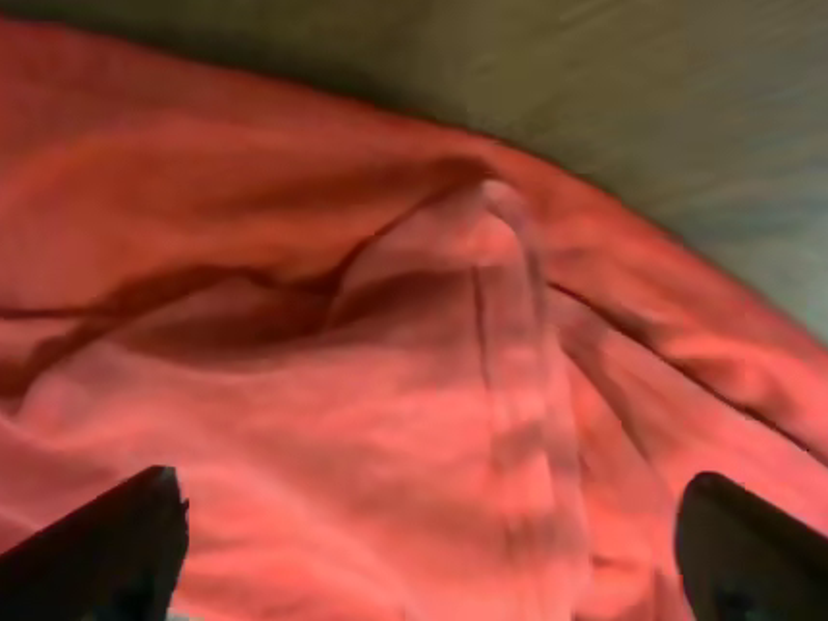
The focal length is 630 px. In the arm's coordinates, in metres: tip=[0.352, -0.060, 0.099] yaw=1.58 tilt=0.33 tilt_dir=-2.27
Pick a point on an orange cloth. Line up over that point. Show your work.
Orange cloth: pixel (302, 371)
Where the gripper would land: (519, 310)
Gap right in the picture ≈ -0.077 m
Gap up in the picture ≈ -0.028 m
Picture right, in the arm's axes = (cos(yaw), sin(yaw)) = (cos(1.58), sin(1.58)) = (-0.009, 1.000)
Picture up, in the arm's axes = (-sin(yaw), cos(yaw)) = (-1.000, -0.009)
Move = gap right * picture right + gap up * picture up = -0.077 * (-0.009, 1.000) + (-0.028) * (-1.000, -0.009) = (0.029, -0.077) m
New position = tip + move = (0.352, -0.060) + (0.029, -0.077) = (0.381, -0.137) m
Length of the move = sqrt(0.029^2 + (-0.077)^2) = 0.082 m
Lined up to begin with (within 0.02 m)? 0.082 >= 0.02, so no
